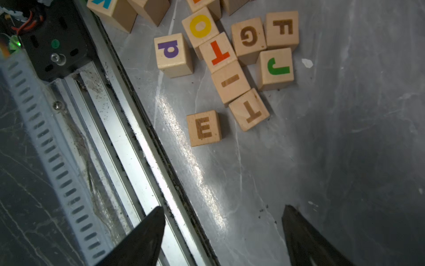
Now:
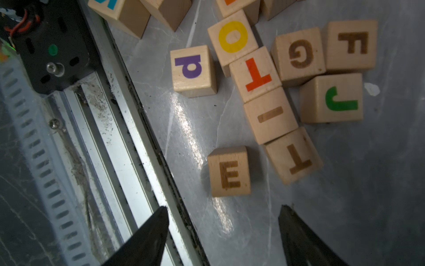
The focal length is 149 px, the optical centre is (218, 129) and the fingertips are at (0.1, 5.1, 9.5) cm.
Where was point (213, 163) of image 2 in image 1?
[190, 120]
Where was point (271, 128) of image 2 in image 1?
[231, 90]
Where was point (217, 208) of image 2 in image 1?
[198, 164]
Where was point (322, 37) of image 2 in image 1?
[263, 24]
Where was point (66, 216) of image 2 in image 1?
[70, 185]
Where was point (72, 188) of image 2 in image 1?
[75, 159]
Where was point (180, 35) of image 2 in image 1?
[162, 29]
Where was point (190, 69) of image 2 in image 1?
[169, 51]
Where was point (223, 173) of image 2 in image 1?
[198, 127]
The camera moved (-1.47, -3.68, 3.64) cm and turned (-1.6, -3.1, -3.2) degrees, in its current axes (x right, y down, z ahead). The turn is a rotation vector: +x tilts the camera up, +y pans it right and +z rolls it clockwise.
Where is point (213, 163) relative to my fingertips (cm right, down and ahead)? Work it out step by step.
In image 1: (190, 120)
Lens distortion: small
Corrected for the turn = (190, 120) rotated by (1.6, 3.1, 3.2) degrees = (199, 115)
Shift in y = 115 - 163 = -48 px
Pixels from centre = 115 - 129 = -14 px
Depth = (focal length * move down - pixels from centre * move ahead) / shift = (149 * (-3.68) - (-14) * 3.64) / (-48) = (-548.32 - (-50.96)) / (-48) = -497.36 / (-48) = 10.4 cm
Right of the camera: about -0.4 cm
Down from the camera: about 2.2 cm
From the fingertips = (right, down, depth) - fingertips = (-0.4, 2.2, 10.4) - (0.1, 5.1, 9.5) = (-0.5, -2.9, 0.9) cm
Is that point where the fingertips would close? no
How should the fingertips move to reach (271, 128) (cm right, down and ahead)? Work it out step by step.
In image 1: (231, 90)
Lens distortion: small, but non-square pixels can throw off triangulation
Estimated depth: about 10.4 cm
Right of the camera = (x - centre x) * depth / focal length = (271 - 218) * 10.4 / 149 = 3.7 cm
Down from the camera = (y - centre y) * depth / focal length = (128 - 129) * 10.4 / 149 = -0.1 cm
From the fingertips = (right, down, depth) - fingertips = (3.7, -0.1, 10.4) - (0.1, 5.1, 9.5) = (3.6, -5.2, 0.9) cm
Is that point where the fingertips would close? no
